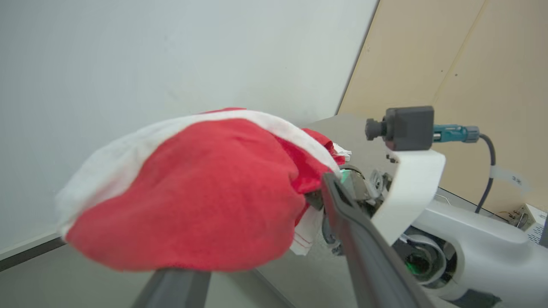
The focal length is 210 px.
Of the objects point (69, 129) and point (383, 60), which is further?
point (383, 60)

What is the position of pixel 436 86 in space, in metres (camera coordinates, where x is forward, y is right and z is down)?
(1.310, 1.045, -0.500)

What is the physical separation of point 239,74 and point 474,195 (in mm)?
1664

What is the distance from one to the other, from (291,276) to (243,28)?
0.808 m

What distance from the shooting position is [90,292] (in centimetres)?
54.1

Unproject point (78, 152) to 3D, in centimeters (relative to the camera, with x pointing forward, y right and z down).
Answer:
(53.0, -51.8, -2.9)

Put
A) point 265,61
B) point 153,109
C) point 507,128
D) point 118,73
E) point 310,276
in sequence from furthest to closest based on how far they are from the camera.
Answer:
point 507,128 > point 265,61 > point 153,109 > point 118,73 > point 310,276

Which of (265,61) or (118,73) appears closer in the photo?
(118,73)

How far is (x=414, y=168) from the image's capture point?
0.484ft

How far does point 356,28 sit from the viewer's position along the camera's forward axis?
1.392 metres

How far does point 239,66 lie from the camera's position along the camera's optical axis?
807 mm

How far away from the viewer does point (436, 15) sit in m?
1.200

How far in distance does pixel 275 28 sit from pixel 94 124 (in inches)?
28.96

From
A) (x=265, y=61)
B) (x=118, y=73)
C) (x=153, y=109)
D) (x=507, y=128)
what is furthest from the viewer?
(x=507, y=128)

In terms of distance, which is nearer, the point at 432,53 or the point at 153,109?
the point at 153,109

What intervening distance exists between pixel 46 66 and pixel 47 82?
0.111 ft

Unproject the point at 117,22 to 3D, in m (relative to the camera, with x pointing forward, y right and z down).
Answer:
(0.472, -0.372, -0.335)

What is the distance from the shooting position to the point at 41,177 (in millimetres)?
489

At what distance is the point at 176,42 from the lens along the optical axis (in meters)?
0.594

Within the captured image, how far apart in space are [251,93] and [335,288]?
0.790 meters

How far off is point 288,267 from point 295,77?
946mm

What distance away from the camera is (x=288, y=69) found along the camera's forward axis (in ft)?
3.426

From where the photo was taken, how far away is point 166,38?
571 millimetres
